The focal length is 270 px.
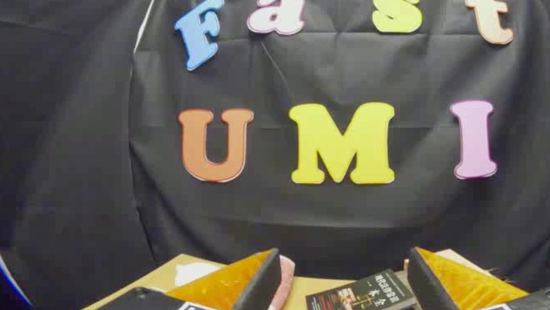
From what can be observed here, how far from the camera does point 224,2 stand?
39.38 inches

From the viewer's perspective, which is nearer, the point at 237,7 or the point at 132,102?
the point at 237,7

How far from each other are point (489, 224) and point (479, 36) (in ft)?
2.691

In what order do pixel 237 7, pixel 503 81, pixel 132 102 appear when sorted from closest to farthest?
pixel 503 81 → pixel 237 7 → pixel 132 102

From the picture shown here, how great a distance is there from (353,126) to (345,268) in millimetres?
594

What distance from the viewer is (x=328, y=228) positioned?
892 millimetres

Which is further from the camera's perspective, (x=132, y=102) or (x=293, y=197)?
(x=132, y=102)

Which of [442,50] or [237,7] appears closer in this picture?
[442,50]

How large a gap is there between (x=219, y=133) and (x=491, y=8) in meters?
1.235

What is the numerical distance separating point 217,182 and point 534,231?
1.272 m

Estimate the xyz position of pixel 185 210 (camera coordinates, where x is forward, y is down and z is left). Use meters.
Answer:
(1.097, 0.276, 0.404)

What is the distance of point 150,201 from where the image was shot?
1.168 metres

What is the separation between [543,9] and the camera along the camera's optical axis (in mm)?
522

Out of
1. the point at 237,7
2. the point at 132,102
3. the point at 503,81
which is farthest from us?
the point at 132,102

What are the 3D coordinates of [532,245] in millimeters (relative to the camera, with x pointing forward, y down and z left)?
(613, 462, -939)

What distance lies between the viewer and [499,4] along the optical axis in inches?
24.00

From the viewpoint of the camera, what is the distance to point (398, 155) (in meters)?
0.804

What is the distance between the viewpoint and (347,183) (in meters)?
0.867

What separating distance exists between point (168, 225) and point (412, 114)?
3.781 ft

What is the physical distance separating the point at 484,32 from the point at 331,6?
609mm

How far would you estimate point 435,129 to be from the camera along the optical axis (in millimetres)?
757

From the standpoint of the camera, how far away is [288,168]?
3.063 ft

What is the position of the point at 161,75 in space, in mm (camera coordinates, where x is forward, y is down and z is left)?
(1106, -386, 548)
